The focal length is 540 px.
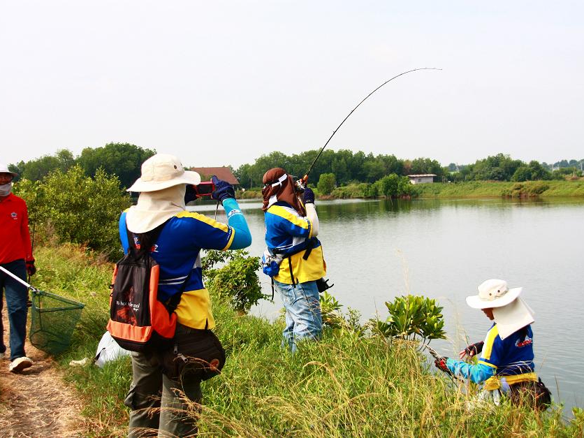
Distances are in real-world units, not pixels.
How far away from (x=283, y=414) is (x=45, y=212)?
11.3 m

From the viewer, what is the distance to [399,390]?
313 cm

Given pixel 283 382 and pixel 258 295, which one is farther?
pixel 258 295

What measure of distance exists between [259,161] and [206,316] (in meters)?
14.6

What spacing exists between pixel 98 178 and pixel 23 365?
1037 cm

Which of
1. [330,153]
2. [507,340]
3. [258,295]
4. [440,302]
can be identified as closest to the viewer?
[507,340]

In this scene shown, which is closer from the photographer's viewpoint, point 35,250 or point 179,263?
point 179,263

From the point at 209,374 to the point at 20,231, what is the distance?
3.09 metres

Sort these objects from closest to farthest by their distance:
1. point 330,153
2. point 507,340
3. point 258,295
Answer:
point 507,340 < point 258,295 < point 330,153

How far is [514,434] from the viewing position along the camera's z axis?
2.58 meters

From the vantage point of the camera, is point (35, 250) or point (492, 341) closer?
point (492, 341)

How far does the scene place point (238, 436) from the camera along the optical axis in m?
2.79

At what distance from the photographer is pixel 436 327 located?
16.7 ft

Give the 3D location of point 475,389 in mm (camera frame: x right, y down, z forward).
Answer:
(1127, 1047, 3302)

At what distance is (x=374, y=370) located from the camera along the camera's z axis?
3.60m

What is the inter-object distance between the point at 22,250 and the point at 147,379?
2762 millimetres

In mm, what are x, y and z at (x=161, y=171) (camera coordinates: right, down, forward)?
(-679, -248, 2832)

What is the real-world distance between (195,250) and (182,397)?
761 millimetres

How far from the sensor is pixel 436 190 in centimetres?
5986

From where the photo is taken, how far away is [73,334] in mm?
5302

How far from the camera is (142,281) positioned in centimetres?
267

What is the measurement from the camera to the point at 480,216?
28.2 m

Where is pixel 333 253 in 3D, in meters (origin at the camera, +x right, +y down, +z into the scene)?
(1.25, 1.05, 16.26)
